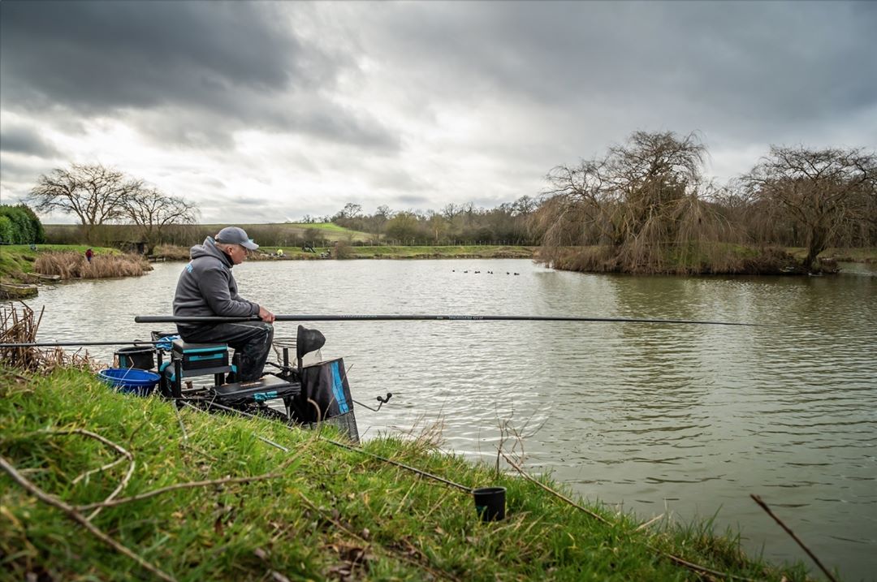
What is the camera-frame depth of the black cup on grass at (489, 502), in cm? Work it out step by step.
Edges: (489, 487), (489, 522)
Actual size across the view ≈ 21.1 cm
Apparent size = 522 - 487 = 35 px
Focal length ≈ 570 px
Distance = focal length · actual size / apparent size = 570 · 21.1 / 35 = 343.6 cm
